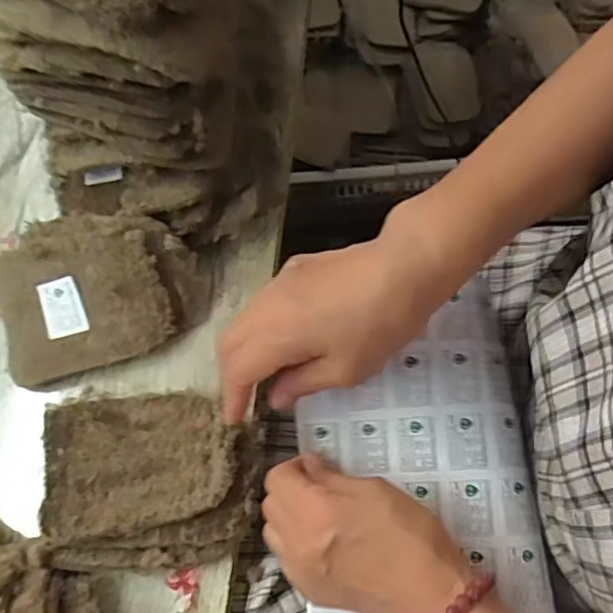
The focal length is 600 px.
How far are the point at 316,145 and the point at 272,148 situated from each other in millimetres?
513

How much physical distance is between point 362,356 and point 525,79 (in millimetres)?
755

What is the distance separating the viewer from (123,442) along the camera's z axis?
40.4 centimetres

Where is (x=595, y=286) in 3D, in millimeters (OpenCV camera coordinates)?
(124, -7, 256)

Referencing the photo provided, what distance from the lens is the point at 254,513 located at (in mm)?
385

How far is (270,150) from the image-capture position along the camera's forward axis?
0.503 m

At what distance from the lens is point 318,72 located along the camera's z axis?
3.375 ft

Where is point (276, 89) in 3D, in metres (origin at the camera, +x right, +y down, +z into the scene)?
(-0.022, -0.167, 0.514)

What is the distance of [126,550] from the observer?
0.382 metres

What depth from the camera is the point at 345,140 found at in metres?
1.012

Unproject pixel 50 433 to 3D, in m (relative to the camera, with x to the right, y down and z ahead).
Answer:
(-0.174, 0.090, 0.412)

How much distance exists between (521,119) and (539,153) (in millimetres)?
21

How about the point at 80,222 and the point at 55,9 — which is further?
the point at 80,222

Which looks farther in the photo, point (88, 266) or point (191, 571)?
point (88, 266)

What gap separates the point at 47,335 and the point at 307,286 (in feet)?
0.780

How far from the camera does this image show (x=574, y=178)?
34.3 cm

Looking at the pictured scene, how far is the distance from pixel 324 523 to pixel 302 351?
0.090 m

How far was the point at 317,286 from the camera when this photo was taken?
30.8 centimetres

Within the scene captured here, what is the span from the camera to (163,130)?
41.0 centimetres

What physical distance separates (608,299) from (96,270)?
1.112 feet
